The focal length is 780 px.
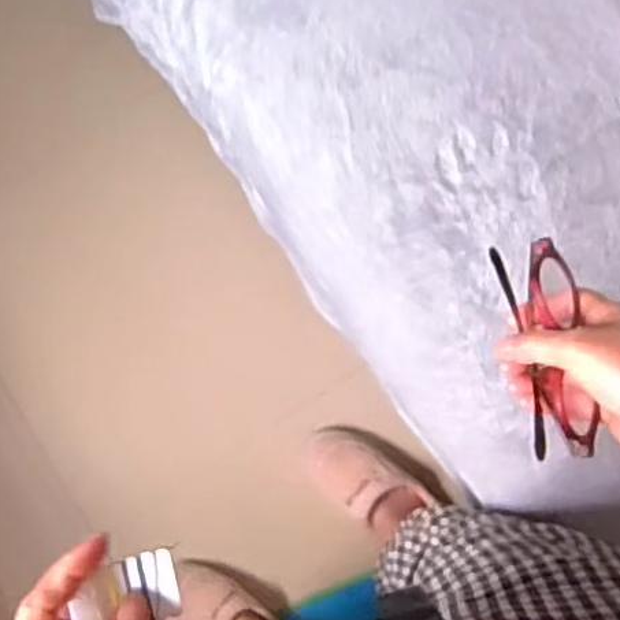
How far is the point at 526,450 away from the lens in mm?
790

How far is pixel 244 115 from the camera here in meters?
0.83

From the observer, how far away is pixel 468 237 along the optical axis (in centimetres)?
80.4

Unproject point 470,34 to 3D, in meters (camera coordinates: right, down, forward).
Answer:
(0.158, -0.283, 0.828)

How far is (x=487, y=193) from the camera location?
0.81 meters

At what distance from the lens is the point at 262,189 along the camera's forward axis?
88.9 centimetres

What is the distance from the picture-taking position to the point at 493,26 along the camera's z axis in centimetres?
83.2

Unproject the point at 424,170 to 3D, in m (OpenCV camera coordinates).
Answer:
(0.109, -0.141, 0.804)

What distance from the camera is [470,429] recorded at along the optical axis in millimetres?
804

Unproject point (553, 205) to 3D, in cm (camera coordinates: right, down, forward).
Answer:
(23.3, -10.3, 81.1)

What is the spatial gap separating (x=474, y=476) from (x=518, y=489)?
0.134 ft

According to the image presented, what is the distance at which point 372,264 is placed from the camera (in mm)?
807

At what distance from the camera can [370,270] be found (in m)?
0.81
